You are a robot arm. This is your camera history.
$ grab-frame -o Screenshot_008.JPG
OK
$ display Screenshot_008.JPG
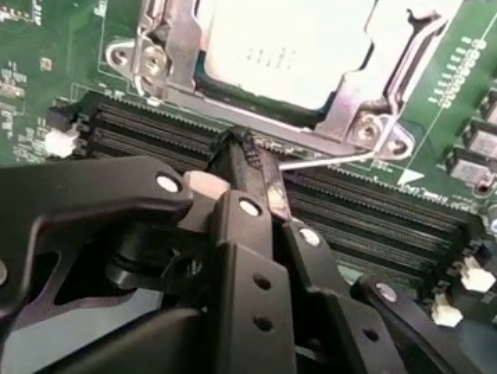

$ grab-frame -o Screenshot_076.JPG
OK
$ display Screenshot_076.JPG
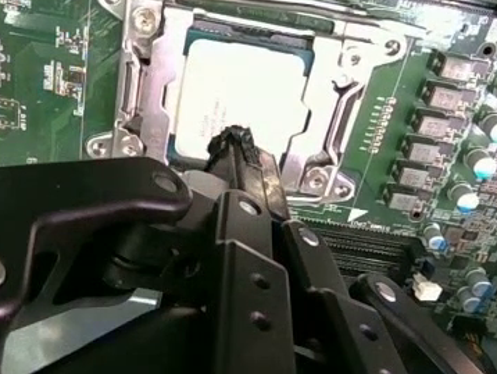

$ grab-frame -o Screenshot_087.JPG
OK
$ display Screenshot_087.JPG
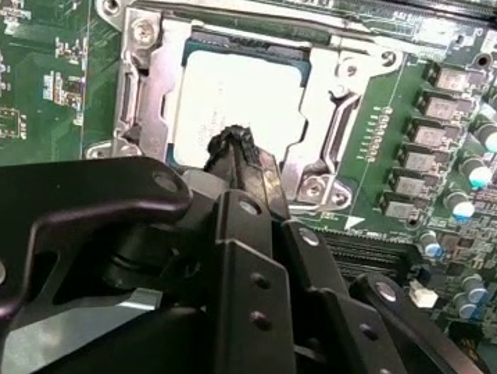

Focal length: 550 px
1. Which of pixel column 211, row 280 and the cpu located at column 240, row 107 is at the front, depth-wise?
pixel column 211, row 280
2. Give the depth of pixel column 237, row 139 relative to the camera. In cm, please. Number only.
16.1
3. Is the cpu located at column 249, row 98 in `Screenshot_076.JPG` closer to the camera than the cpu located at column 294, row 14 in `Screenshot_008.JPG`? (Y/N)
N.
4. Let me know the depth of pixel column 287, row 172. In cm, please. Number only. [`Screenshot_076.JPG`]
20.6
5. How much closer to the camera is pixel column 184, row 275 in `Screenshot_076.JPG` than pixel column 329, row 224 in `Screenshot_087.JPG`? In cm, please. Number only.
11.2
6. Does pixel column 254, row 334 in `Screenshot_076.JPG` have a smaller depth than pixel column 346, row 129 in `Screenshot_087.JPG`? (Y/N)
Y.
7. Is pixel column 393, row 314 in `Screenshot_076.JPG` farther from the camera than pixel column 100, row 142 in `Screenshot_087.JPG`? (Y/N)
N.
